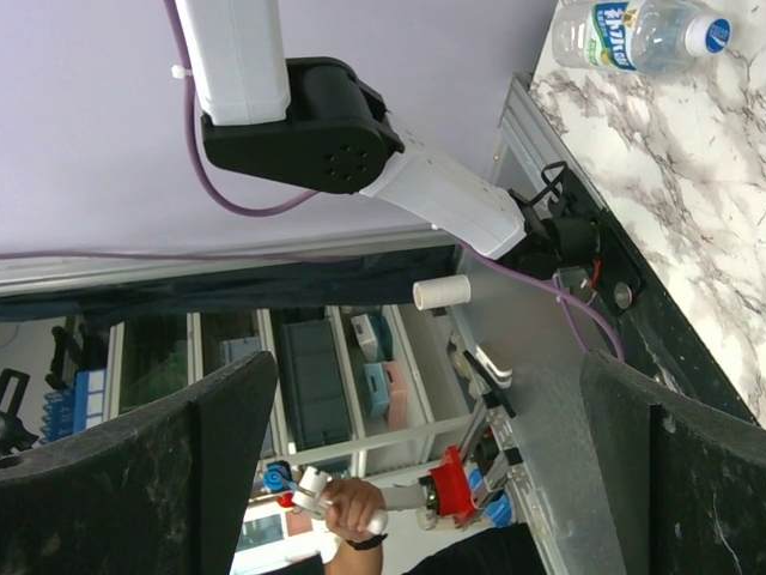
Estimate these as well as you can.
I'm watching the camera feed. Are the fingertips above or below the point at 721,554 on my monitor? above
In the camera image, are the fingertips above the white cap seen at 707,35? no
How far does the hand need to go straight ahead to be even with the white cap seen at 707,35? 32.8 centimeters
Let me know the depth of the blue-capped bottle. 43.8 centimeters
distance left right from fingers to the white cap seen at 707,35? 21.4 centimeters right
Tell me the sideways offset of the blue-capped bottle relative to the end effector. 17.7 centimeters right
